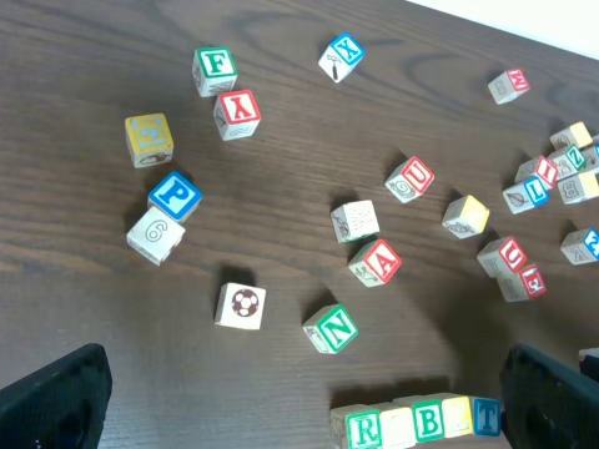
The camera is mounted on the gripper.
Q: Once the picture is rotated 180 degrees, which would have the smaller top-origin y pixel value, the pale block at 242,298 or the yellow block at 147,132?
A: The pale block.
Q: Someone directly in front of the camera, looking back at it, wants to face the yellow block at 147,132. Should they turn right or left?
A: Right.
Q: If the pale block at 242,298 were slid straight toward the yellow block at 147,132, would it move right or left across the image?
A: Left.
Q: Ranking the objects by how close they appear to the image's bottom edge, closest first, does the pale block at 242,298 rank above the yellow block at 147,132?
A: Yes.
